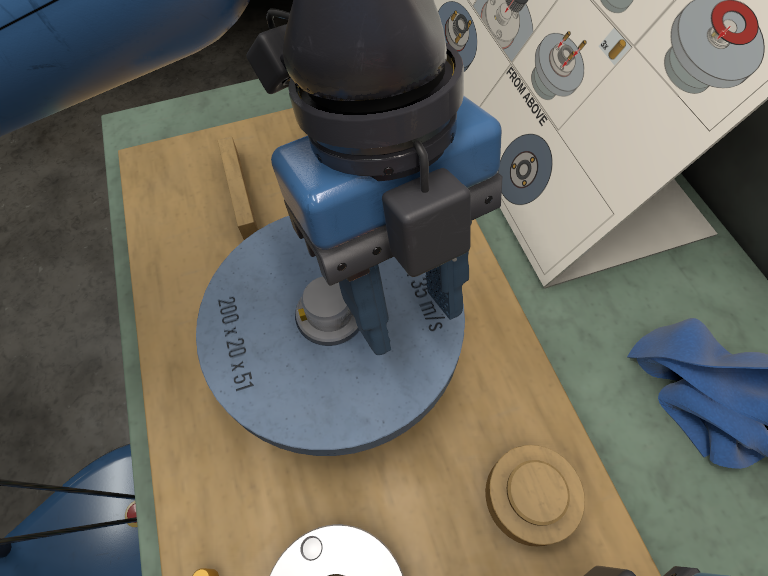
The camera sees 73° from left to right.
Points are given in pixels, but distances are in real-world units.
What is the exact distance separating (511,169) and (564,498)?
312mm

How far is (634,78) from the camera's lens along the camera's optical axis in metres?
0.42

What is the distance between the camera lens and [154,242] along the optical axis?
0.52 meters

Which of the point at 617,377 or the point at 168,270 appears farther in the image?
the point at 168,270

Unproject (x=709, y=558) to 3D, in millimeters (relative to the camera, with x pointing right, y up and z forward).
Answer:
(240, -200, 382)

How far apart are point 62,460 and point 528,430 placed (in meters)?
1.26

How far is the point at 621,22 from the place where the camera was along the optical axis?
42.6cm

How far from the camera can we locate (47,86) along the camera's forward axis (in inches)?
7.19

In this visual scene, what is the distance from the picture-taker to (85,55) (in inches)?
6.73

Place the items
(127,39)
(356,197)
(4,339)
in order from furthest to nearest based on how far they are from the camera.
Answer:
(4,339) → (356,197) → (127,39)

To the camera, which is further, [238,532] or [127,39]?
[238,532]

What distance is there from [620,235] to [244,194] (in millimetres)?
378

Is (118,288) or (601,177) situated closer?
(601,177)

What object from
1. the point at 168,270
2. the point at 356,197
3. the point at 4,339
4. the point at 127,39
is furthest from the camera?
the point at 4,339

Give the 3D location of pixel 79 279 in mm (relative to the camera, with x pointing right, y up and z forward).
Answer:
(-887, 25, 1509)

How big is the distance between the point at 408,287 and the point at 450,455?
13.8 centimetres

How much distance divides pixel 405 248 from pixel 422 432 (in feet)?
0.81

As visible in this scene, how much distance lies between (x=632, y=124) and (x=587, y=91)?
5.7cm

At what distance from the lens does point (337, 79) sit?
6.75 inches

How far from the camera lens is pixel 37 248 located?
5.138 ft

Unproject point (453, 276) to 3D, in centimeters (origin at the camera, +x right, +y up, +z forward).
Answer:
(3.9, 0.7, 29.4)

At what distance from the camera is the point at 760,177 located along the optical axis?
0.48 metres

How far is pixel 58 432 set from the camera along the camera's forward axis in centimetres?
129.1
